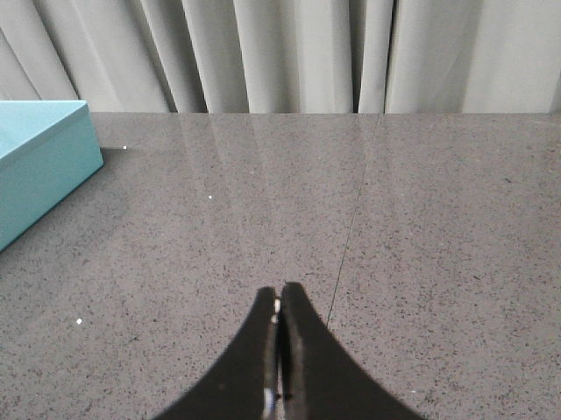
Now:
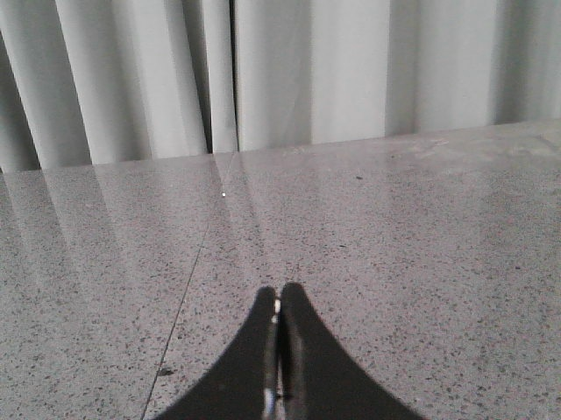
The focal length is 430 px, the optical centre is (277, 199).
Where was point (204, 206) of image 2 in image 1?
[349, 194]
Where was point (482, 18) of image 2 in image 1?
out of view
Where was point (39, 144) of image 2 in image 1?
[206, 90]
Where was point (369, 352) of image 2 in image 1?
[481, 407]
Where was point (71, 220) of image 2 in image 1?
[239, 189]
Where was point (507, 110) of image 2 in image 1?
out of view
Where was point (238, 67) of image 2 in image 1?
[398, 30]
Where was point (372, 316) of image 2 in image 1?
[491, 370]
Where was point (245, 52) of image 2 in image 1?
[408, 15]
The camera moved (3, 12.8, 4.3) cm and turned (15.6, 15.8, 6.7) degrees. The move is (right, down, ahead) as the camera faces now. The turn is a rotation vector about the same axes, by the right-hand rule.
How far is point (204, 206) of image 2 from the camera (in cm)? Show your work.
In image 1: (349, 194)
Lens distortion: small
Corrected for the turn = (349, 194) rotated by (-15.6, -15.8, -6.7) degrees = (235, 312)
Shift in y = 312 - 206 = 106 px
Pixels from centre = 312 - 199 = 113 px
Depth = (focal length * move down - pixels from centre * move ahead) / shift = (430 * 12.8 - 113 * 4.3) / 106 = (5504 - 485.9) / 106 = 5018.1 / 106 = 47.3 cm
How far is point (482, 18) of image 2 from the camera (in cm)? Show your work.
In image 1: out of view, so can't triangulate
Estimated depth: about 63.4 cm
